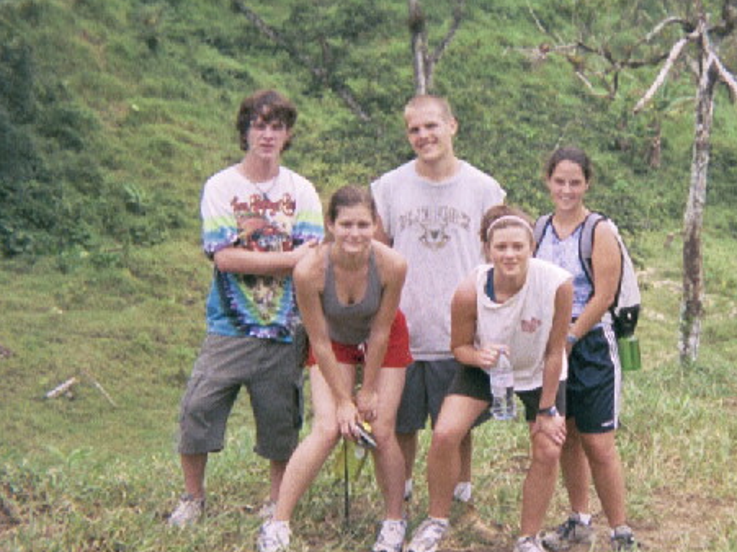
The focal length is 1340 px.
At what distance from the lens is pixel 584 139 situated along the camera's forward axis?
2166 cm

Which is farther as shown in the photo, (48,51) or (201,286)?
(48,51)

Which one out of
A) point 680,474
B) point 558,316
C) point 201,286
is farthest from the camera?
point 201,286

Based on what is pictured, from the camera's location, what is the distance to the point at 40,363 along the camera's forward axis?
15.5 metres

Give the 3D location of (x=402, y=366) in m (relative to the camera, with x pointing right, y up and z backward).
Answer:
(0.12, -0.33, -4.87)

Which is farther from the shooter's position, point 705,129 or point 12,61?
point 12,61

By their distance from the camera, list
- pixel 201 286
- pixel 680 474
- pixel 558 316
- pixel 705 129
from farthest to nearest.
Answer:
pixel 201 286, pixel 705 129, pixel 680 474, pixel 558 316

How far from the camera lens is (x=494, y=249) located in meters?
4.56

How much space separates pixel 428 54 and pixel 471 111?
5.67ft

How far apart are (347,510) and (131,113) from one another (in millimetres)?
18340

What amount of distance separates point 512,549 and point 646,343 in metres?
13.3

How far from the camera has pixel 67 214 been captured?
19.2 metres

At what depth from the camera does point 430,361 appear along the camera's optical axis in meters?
5.00

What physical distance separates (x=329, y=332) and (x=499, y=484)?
153cm

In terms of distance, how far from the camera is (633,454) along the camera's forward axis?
6.37m

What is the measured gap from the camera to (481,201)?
16.3ft

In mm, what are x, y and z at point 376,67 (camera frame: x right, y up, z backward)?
(128, 3187, -20701)

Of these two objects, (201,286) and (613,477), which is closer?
(613,477)

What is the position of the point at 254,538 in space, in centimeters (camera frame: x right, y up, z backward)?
(-42, -95, -485)

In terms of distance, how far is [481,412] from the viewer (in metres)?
4.80

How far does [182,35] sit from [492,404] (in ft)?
70.8

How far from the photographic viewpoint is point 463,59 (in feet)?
85.9

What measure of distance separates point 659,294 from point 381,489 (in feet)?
52.9
